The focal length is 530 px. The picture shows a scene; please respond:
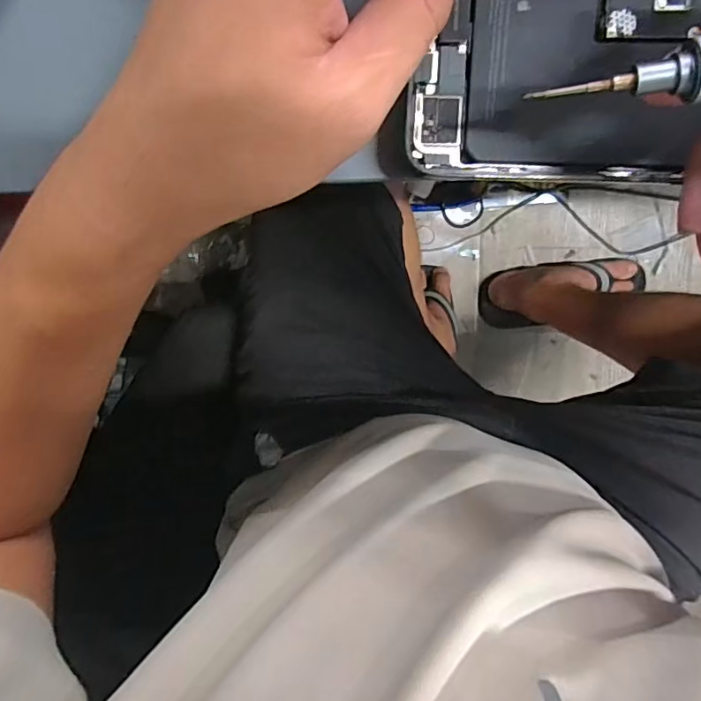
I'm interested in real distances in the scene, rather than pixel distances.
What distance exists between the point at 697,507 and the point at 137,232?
0.542 meters

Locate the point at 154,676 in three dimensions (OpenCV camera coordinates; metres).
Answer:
(-0.076, 0.123, 0.217)

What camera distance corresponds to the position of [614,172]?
0.644 ft

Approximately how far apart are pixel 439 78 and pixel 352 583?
0.712 ft

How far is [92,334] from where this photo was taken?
0.192m

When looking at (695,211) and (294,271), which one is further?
(294,271)

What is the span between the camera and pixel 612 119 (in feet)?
0.620

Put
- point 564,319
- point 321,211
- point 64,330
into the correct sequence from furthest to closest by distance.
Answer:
point 564,319 → point 321,211 → point 64,330

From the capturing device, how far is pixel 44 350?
18.9 centimetres

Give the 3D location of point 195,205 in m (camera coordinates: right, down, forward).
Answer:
(-0.047, -0.045, 0.154)

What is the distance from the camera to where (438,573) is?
27.6cm

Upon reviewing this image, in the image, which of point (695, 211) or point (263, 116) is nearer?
point (263, 116)

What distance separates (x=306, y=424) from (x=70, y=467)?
22.3 cm

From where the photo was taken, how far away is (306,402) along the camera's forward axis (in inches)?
19.05

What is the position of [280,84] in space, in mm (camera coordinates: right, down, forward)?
(-18, -67, 125)

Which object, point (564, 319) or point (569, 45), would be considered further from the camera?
point (564, 319)

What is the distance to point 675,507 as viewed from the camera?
0.532 m

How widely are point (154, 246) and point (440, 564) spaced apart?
20.6cm

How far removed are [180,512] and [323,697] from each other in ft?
1.194

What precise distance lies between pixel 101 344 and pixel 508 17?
195mm

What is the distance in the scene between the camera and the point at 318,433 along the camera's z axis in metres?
0.486

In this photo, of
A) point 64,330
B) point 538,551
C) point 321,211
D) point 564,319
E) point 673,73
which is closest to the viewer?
point 673,73

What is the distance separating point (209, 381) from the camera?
0.558 meters
